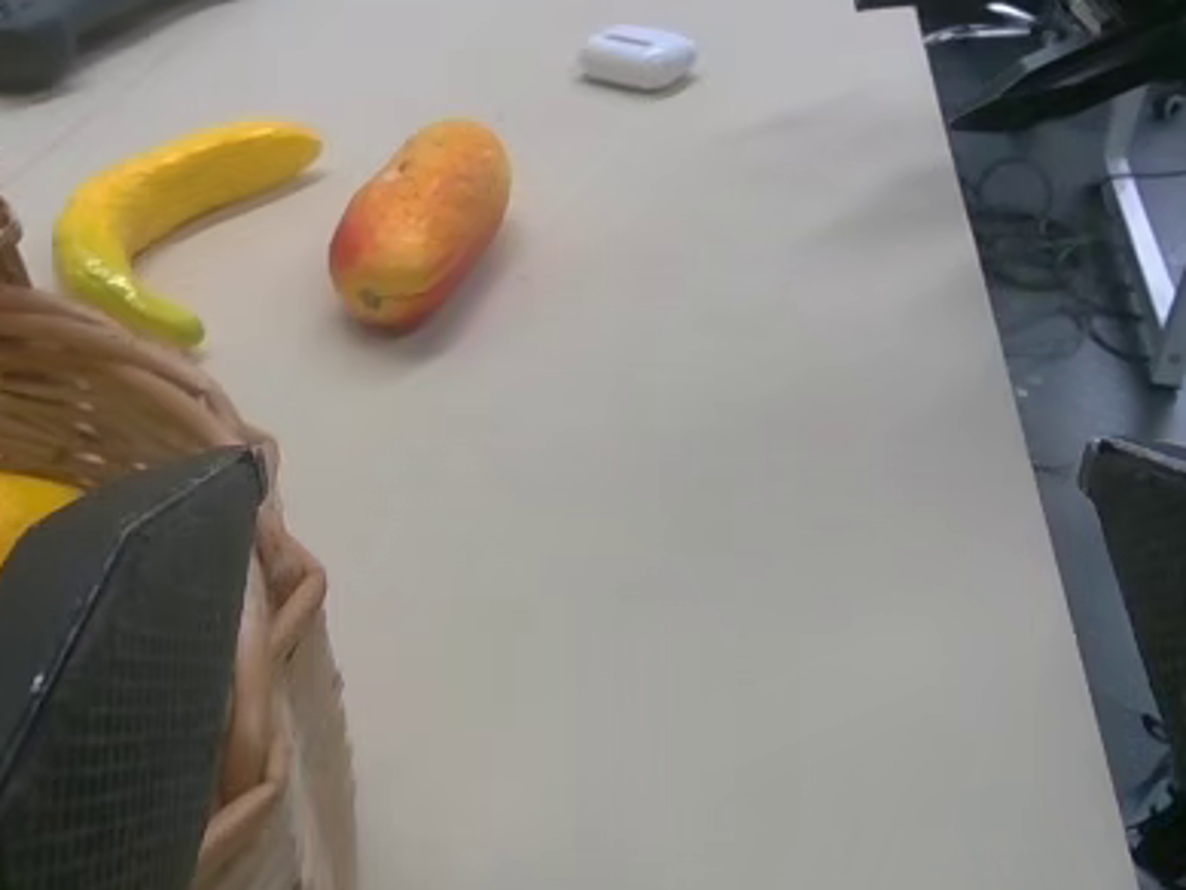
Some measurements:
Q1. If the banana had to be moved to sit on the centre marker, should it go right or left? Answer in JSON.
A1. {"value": "right"}

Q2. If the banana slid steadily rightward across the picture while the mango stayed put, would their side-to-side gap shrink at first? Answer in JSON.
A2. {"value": "yes"}

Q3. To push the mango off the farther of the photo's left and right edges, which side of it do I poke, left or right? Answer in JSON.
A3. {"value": "left"}

